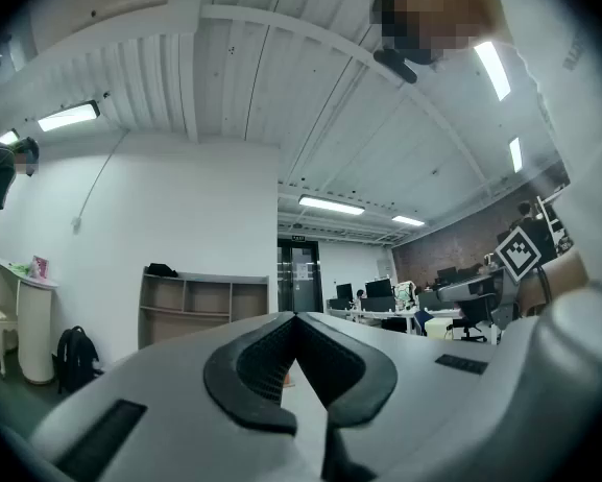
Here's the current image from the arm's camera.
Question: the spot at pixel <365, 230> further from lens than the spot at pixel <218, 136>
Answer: yes

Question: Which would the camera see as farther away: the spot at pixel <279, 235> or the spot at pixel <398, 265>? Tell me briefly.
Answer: The spot at pixel <398, 265> is the more distant one.

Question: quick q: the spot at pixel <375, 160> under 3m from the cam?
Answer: yes

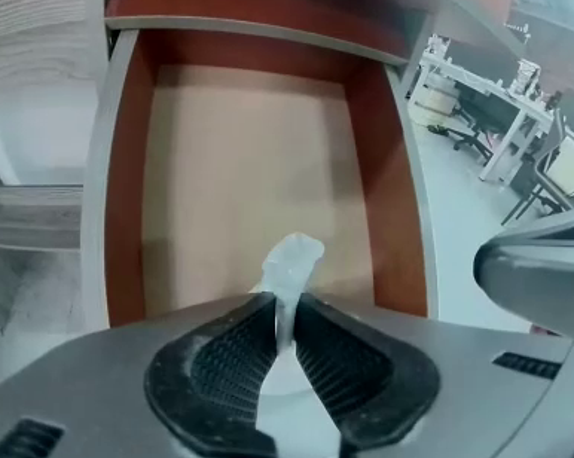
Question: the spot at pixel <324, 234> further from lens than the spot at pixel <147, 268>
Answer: yes

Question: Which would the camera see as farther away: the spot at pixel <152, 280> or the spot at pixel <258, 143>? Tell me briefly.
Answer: The spot at pixel <258, 143> is the more distant one.

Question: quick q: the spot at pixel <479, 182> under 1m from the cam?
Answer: no

